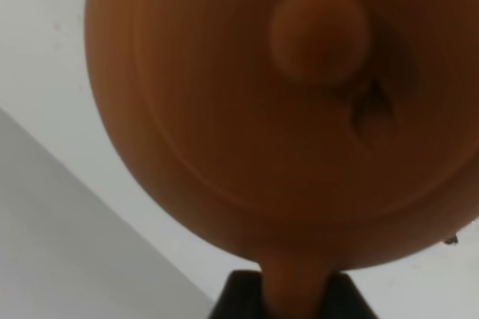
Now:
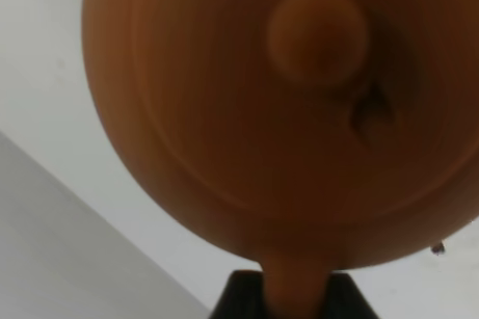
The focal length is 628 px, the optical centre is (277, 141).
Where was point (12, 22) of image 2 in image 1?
[6, 1]
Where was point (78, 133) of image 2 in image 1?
[75, 118]
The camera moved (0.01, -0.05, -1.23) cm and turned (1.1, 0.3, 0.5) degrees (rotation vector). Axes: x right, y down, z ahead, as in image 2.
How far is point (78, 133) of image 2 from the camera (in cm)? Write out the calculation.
Match in image 1: (75, 118)
Lens distortion: small
Corrected for the turn = (75, 118) rotated by (-1.1, -0.3, -0.5) degrees = (71, 132)
Shift in x = 71 - 78 = -7 px, too small to triangulate
Estimated depth ~ 36.2 cm
